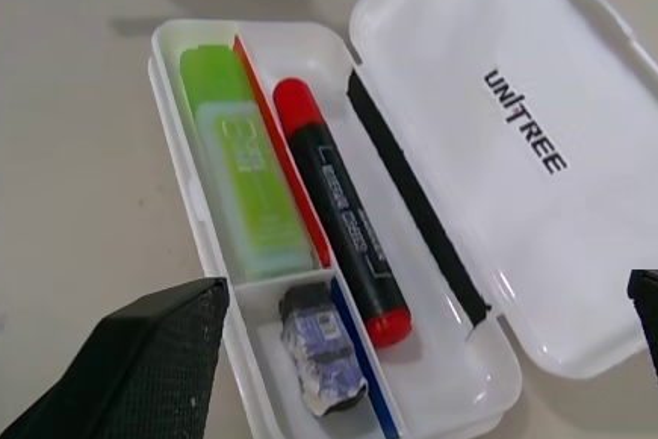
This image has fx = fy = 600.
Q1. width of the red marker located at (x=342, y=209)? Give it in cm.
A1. 1.7cm

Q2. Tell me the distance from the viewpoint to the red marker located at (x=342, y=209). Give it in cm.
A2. 22.5cm

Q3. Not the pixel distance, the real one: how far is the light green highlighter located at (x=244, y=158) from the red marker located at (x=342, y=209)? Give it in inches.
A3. 1.7in

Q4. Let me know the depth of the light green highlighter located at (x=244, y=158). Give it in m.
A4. 0.227m

